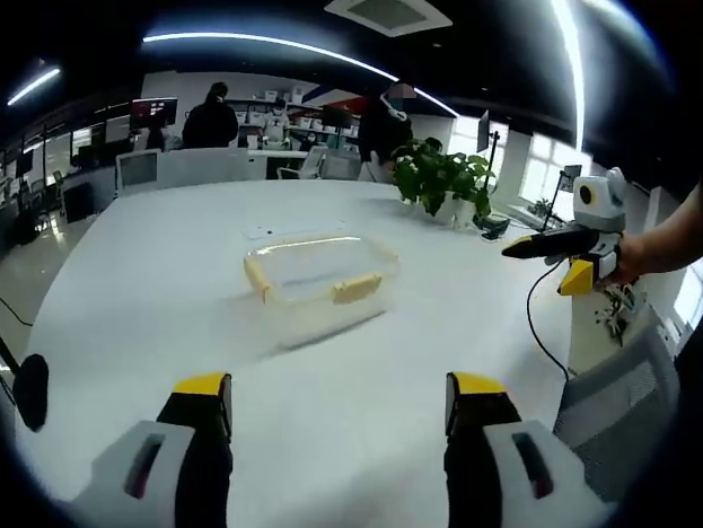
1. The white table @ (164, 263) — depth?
0.313 m
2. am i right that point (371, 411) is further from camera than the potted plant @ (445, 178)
no
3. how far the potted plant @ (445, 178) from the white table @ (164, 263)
0.757 m
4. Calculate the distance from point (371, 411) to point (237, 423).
0.118 m
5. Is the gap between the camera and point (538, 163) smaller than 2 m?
no
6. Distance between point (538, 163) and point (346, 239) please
5.664 m
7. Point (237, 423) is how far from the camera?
0.147 m
